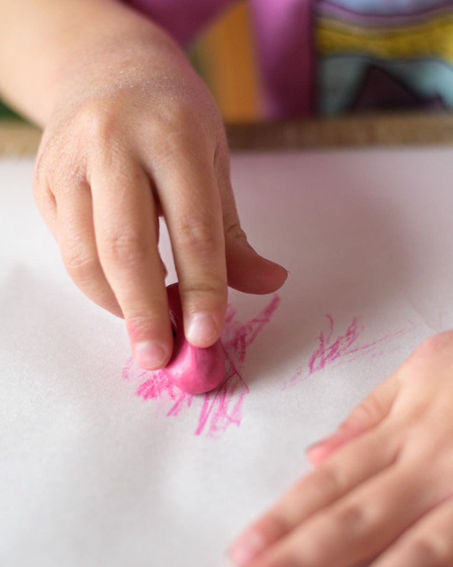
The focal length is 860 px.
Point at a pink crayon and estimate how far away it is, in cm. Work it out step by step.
Pixel: (191, 357)
Edge pixels: (166, 288), (206, 391)
Span in the image = sqrt((206 - 166)^2 + (391 - 288)^2) = 110 px
Actual span ≈ 2.6 cm
Depth = focal length * actual span / span in the image = 860 * 2.6 / 110 = 20.3 cm
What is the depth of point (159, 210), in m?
0.208
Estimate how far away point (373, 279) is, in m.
0.240
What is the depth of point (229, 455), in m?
0.191
